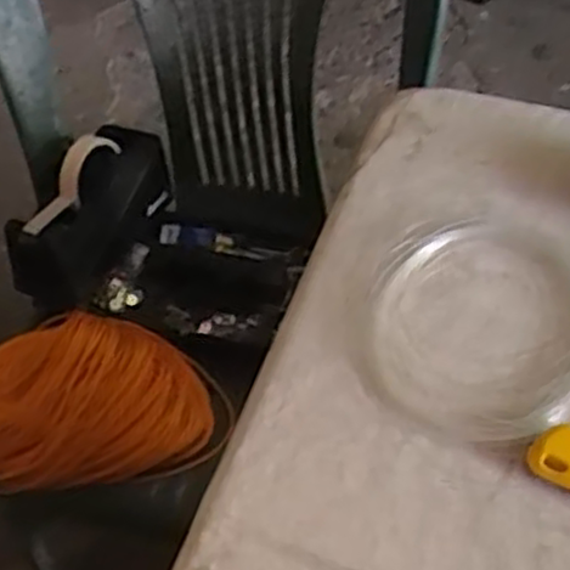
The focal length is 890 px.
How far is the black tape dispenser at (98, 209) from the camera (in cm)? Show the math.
Edge pixels: (160, 140), (15, 289)
Actual span: about 22.2 cm
Span in the image = sqrt((160 - 15)^2 + (289 - 140)^2) = 208 px
Depth = focal length * actual span / span in the image = 890 * 22.2 / 208 = 95.0 cm
